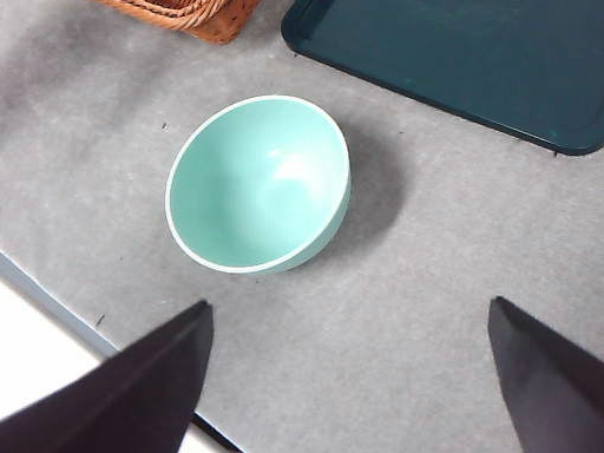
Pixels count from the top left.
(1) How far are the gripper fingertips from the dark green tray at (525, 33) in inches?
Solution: The dark green tray at (525, 33) lies roughly 12.6 inches from the fingertips.
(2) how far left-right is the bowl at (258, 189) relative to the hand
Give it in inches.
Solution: To line the gripper up with the bowl at (258, 189), it needs to move 2.6 inches left.
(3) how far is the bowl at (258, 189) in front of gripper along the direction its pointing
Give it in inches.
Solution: The bowl at (258, 189) lies ahead of the gripper tips, along the gripper axis, by 9.8 inches.
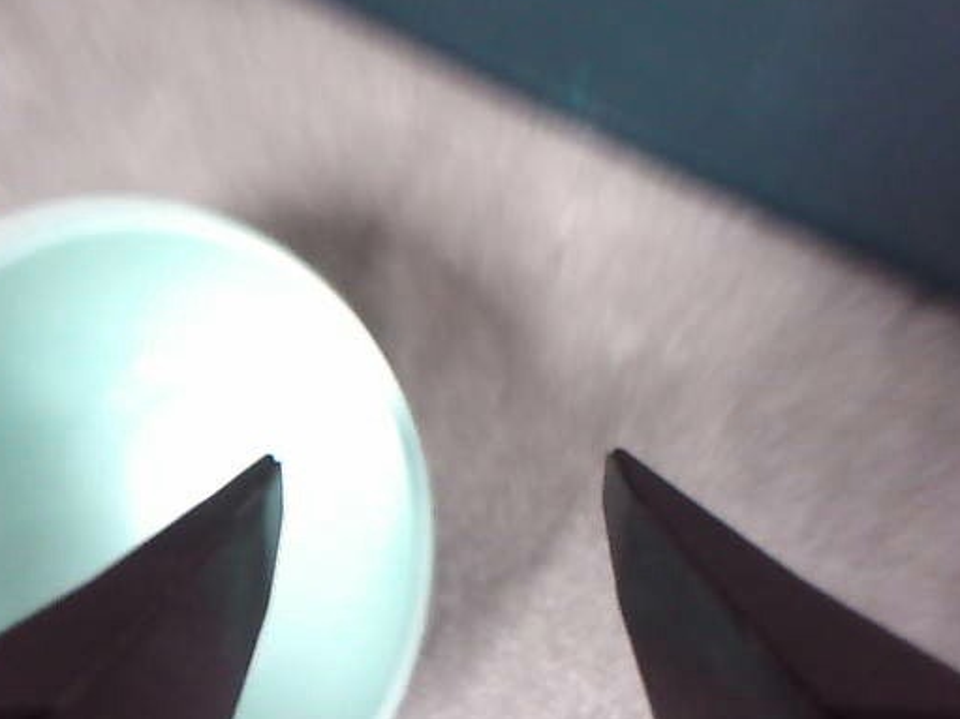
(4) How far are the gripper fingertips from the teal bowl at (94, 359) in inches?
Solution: The teal bowl at (94, 359) lies roughly 4.1 inches from the fingertips.
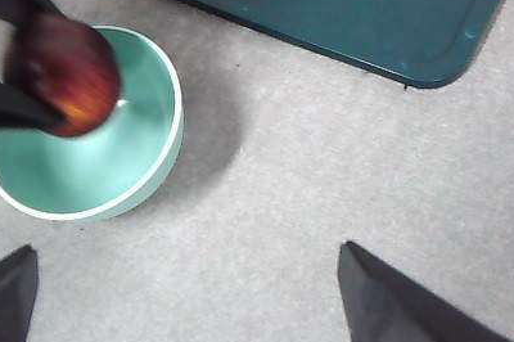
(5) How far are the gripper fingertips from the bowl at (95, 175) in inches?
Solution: The bowl at (95, 175) lies roughly 9.9 inches from the fingertips.
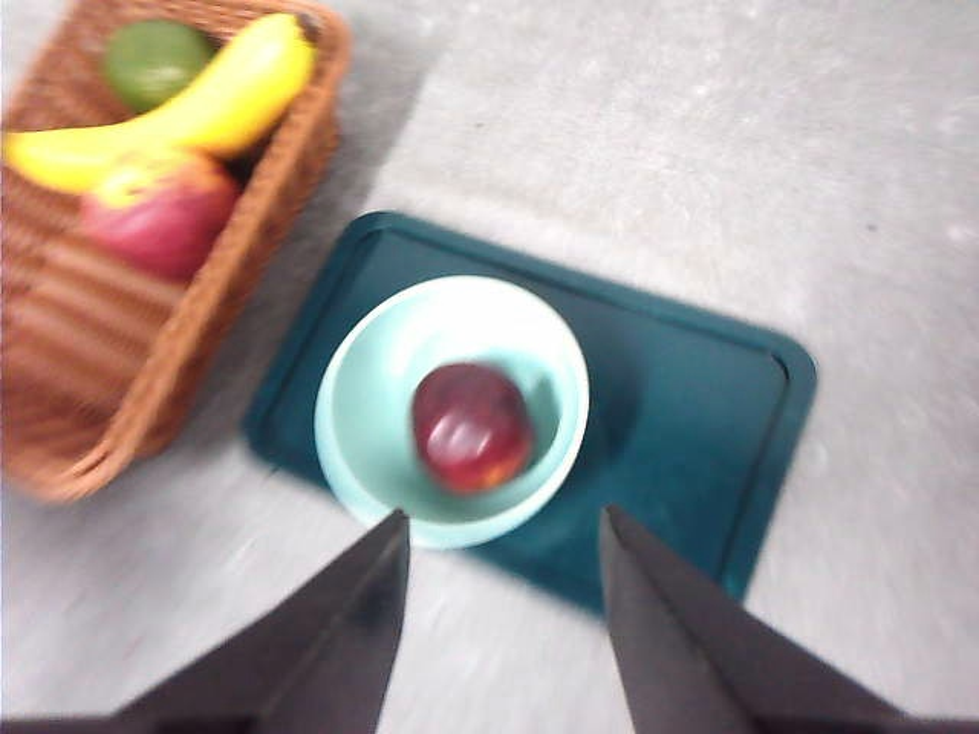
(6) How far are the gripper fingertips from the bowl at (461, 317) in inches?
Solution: The bowl at (461, 317) lies roughly 8.8 inches from the fingertips.
